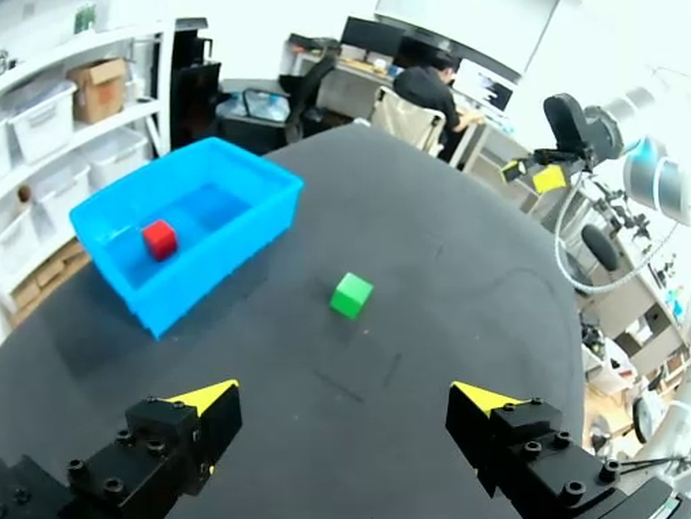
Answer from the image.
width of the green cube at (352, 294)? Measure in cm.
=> Close to 3.3 cm.
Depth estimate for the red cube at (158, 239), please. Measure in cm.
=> The camera is 25.2 cm from the red cube at (158, 239).
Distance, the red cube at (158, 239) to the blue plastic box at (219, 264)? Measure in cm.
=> My estimate is 7.8 cm.
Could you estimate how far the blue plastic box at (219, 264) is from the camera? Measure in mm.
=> 260 mm from the camera.
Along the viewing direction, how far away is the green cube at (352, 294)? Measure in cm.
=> About 28.4 cm from the camera.
